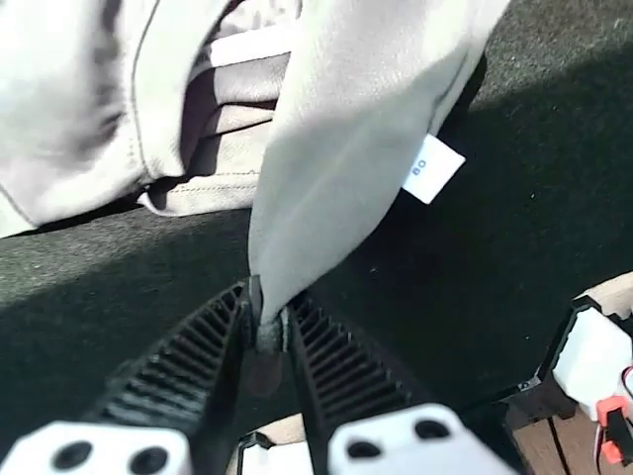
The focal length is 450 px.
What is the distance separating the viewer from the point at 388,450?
0.073 meters

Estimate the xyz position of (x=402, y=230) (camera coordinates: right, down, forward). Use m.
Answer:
(0.050, -0.001, 0.233)

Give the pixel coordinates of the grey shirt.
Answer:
(346, 148)

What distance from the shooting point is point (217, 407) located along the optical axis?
9.1cm

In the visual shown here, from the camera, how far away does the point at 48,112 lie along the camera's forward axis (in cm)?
19.8

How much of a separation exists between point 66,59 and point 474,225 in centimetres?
20.2

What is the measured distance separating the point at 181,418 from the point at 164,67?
6.19 inches

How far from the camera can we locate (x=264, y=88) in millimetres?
198

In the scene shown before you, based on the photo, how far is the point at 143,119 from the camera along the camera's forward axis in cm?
20.2

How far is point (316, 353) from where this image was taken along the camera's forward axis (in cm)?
10.1

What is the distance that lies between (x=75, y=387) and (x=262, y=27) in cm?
23.7

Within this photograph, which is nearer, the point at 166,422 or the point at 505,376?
the point at 166,422

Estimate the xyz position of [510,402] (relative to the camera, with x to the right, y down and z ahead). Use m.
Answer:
(0.129, 0.108, 0.284)

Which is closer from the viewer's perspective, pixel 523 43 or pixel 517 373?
pixel 523 43

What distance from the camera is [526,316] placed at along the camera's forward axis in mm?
253

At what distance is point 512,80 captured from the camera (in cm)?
19.9

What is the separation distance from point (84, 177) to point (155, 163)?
1.48 inches
